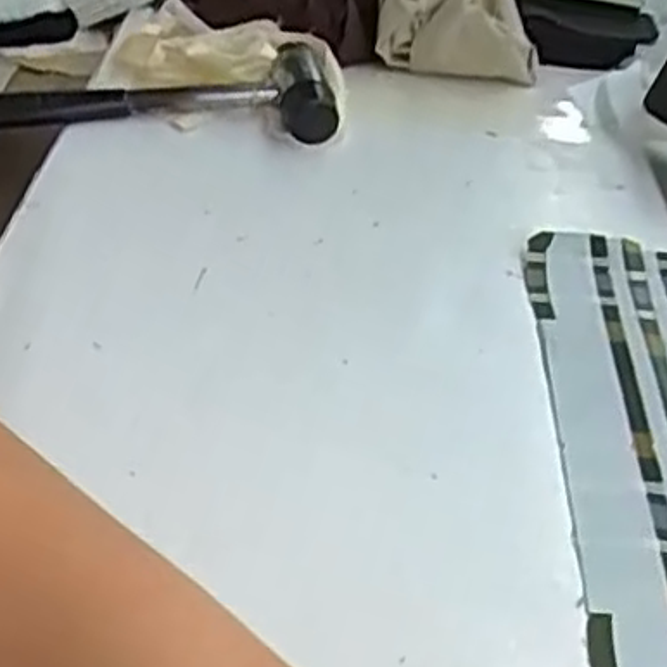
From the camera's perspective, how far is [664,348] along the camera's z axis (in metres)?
0.43

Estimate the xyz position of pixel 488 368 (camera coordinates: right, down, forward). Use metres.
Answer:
(0.063, 0.015, 0.427)

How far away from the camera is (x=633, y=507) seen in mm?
360

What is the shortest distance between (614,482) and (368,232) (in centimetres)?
17.6

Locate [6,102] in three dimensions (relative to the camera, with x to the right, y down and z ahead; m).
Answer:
(-0.164, -0.115, 0.530)

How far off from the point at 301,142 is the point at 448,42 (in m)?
0.11

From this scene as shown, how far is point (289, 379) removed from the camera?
1.413ft

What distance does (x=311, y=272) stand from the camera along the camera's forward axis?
0.48 meters

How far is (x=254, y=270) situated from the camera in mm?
469

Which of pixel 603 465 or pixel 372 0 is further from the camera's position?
pixel 372 0

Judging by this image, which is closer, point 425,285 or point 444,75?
point 425,285

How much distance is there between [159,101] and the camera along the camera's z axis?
0.55m

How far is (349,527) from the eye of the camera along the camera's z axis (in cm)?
39.0

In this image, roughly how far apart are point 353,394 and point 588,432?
0.313ft

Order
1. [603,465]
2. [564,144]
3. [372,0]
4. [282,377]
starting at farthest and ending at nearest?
[372,0], [564,144], [282,377], [603,465]

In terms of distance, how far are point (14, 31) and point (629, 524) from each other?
469mm

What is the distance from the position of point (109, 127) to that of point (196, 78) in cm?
5.3

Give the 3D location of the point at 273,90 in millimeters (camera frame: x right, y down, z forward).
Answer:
(-31, -125, 545)

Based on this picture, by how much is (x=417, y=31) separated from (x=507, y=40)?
0.05 meters

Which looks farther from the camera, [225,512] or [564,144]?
[564,144]

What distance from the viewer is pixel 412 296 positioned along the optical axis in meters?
0.46

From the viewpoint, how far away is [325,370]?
428mm

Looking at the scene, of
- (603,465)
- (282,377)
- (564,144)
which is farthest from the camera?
(564,144)
